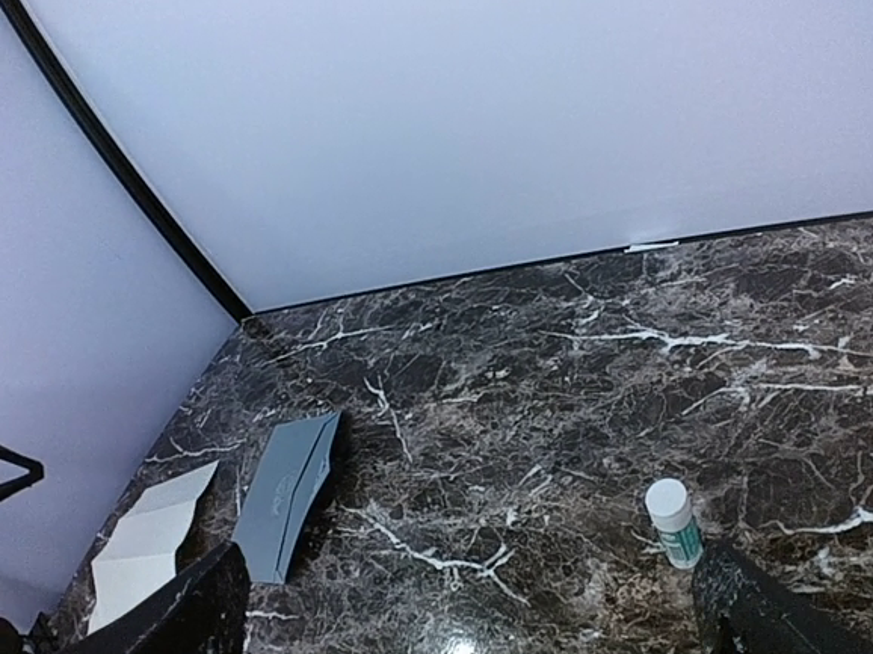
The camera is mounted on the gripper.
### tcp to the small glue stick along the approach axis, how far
About 12.4 centimetres along the axis.

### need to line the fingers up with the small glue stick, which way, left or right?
My answer: right.

